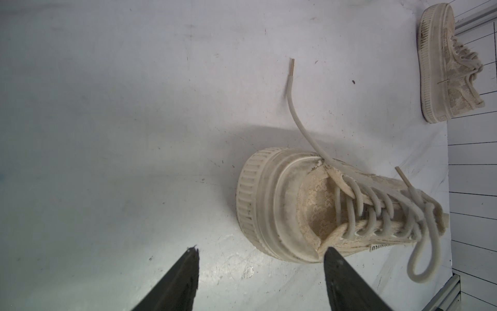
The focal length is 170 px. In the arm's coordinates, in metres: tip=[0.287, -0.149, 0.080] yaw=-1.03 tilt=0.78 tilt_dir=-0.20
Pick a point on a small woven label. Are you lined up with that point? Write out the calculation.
Small woven label: pixel (373, 246)
Spot straight below the gripper: (215, 226)
Error right in the image ≈ 0.138 m
Error up in the image ≈ -0.027 m
Image right, in the arm's axes = (cos(yaw), sin(yaw)) = (cos(-1.03), sin(-1.03)) = (0.515, -0.857)
Image up, in the arm's axes = (-sin(yaw), cos(yaw)) = (0.857, 0.515)
Move = error right × image right + error up × image up = 0.138 × (0.515, -0.857) + (-0.027) × (0.857, 0.515) = (0.048, -0.132) m
Target = tip + move = (0.287, -0.149) + (0.048, -0.132) = (0.335, -0.281) m
Length of the move = √(0.048² + (-0.132)²) = 0.140 m
Lined up (within 0.02 m)? 0.140 ≥ 0.02, so no
